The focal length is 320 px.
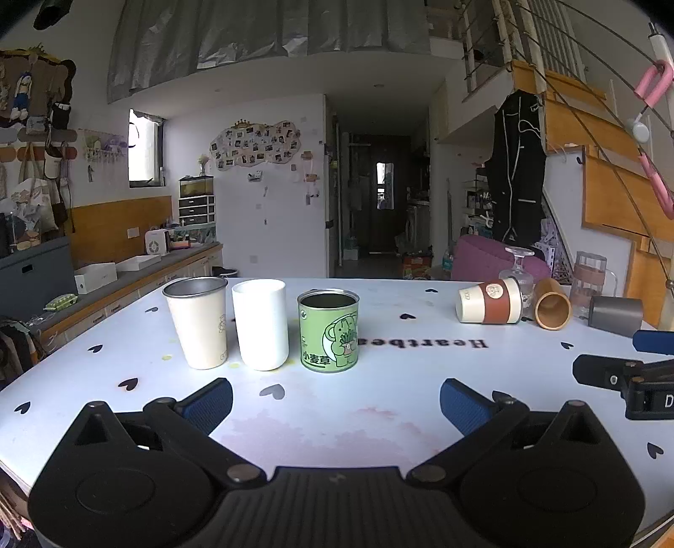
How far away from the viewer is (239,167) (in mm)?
2626

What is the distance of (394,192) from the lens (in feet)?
14.145

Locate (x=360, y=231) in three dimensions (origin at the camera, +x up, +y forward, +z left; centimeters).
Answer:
(111.4, 450.5, -37.0)

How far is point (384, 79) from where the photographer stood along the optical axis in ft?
6.364

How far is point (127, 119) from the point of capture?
1.854 metres

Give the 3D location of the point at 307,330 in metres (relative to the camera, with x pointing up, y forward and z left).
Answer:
(-0.025, 0.342, 0.030)

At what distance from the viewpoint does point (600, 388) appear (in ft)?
0.897

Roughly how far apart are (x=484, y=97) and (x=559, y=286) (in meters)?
1.324

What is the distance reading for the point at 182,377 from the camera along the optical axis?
1.085ft

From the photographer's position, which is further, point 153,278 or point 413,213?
point 413,213

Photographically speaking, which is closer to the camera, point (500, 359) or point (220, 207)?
point (500, 359)

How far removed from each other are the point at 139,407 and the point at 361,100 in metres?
3.104

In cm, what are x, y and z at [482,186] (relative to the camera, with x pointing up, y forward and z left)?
(75.6, 171.1, -91.7)

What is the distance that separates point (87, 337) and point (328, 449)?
18.00 inches

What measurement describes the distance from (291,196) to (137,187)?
1.430m

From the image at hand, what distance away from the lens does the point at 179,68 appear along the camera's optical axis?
1483 mm

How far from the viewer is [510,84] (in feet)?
2.978

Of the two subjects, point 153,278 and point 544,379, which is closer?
point 544,379

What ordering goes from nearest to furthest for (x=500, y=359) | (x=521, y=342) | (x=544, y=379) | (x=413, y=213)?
(x=544, y=379), (x=500, y=359), (x=521, y=342), (x=413, y=213)

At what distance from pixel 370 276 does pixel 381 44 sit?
238.2 centimetres

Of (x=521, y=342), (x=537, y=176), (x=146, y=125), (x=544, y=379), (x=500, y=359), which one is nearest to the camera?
(x=544, y=379)

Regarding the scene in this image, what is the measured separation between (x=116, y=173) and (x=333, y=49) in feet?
6.127

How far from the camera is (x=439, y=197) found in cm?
259.6
